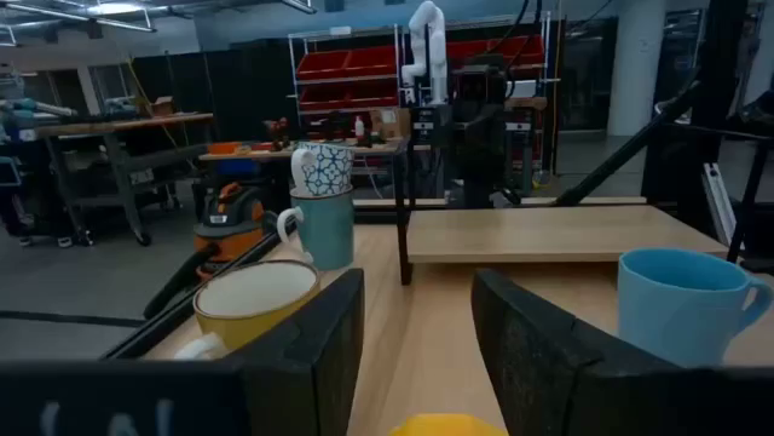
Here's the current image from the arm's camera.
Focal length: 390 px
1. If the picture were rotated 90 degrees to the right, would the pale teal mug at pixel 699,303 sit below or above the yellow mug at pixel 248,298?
Below.
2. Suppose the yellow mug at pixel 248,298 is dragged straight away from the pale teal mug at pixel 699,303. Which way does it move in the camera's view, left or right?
Left.
